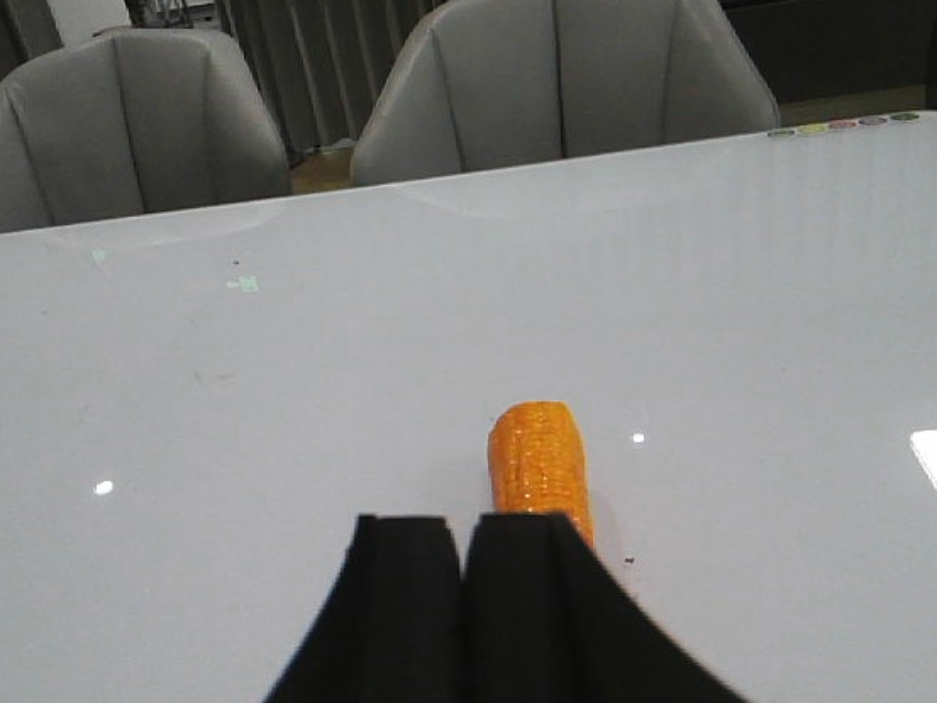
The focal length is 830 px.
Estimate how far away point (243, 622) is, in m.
0.356
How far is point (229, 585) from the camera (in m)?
0.378
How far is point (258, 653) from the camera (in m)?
0.341
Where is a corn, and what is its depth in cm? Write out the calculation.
Position in the image: (541, 463)
Opposite edges: (491, 482), (587, 470)
Size in the image = √((587 − 491)² + (482 − 470)²) = 97 px
Actual size ≈ 4.1 cm
Depth = focal length × actual size ÷ size in the image = 830 × 4.1 ÷ 97 = 35.1 cm
